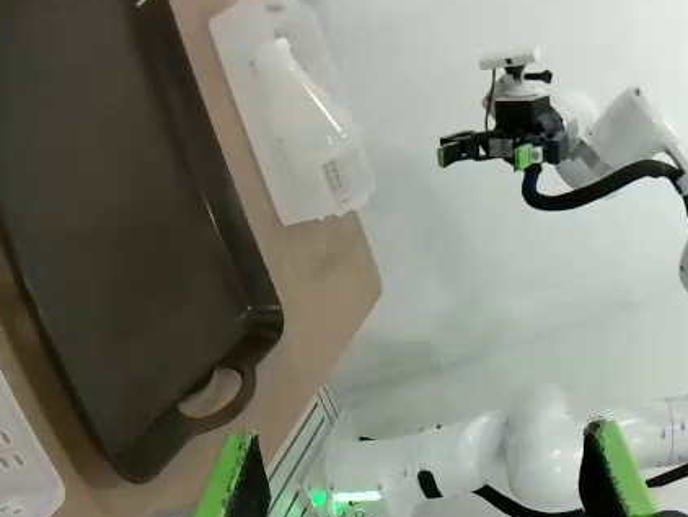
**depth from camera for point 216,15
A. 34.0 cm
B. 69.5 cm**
B. 69.5 cm

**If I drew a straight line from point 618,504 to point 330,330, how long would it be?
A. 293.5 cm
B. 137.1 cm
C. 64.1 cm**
C. 64.1 cm

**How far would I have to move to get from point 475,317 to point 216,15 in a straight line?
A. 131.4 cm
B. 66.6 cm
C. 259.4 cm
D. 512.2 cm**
A. 131.4 cm

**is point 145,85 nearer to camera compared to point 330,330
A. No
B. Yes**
B. Yes

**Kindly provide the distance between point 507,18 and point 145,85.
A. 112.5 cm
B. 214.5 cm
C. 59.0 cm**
A. 112.5 cm

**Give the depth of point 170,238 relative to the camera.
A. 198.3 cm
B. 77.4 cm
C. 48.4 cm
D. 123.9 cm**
C. 48.4 cm

